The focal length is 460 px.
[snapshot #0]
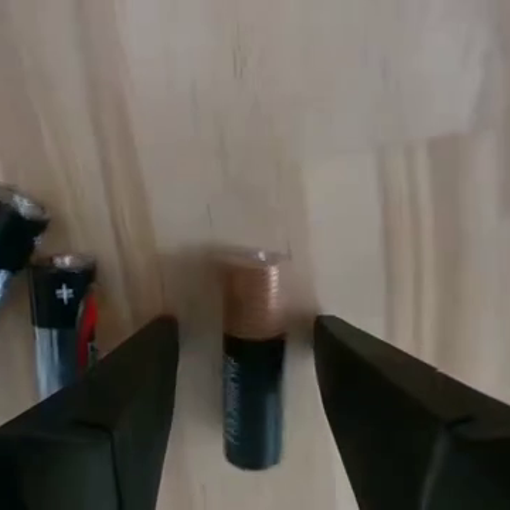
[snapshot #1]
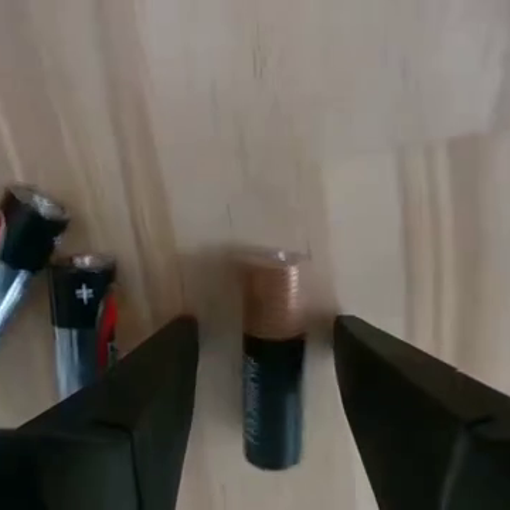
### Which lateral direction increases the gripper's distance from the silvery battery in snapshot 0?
right

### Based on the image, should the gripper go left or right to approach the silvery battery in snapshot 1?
left

